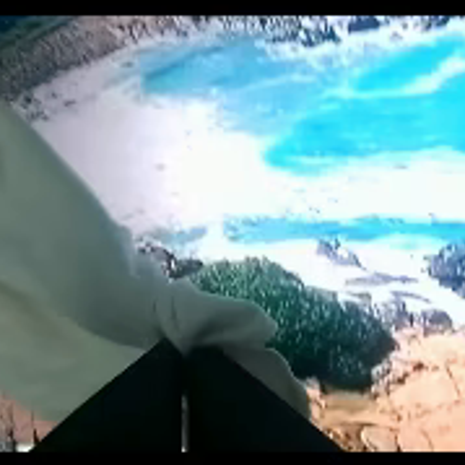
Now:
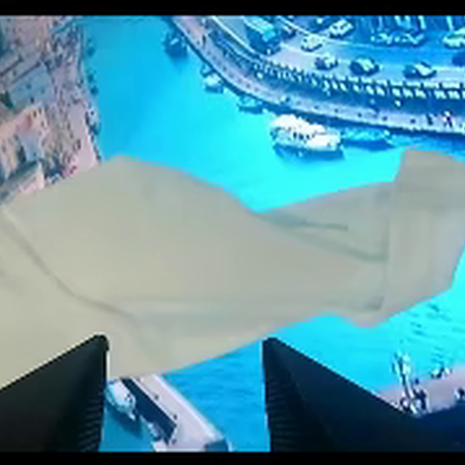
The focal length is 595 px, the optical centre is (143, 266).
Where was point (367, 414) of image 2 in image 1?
on the gripper
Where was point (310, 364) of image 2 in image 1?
on the gripper
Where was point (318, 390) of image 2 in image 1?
on the gripper
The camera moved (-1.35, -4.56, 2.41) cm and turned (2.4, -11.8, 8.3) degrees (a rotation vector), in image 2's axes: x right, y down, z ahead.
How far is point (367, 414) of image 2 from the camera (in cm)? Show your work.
In image 1: it moves with the camera, so can't triangulate
Estimated depth: about 11.2 cm
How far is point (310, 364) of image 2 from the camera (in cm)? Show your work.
In image 1: it moves with the camera, so can't triangulate
Estimated depth: about 14.2 cm
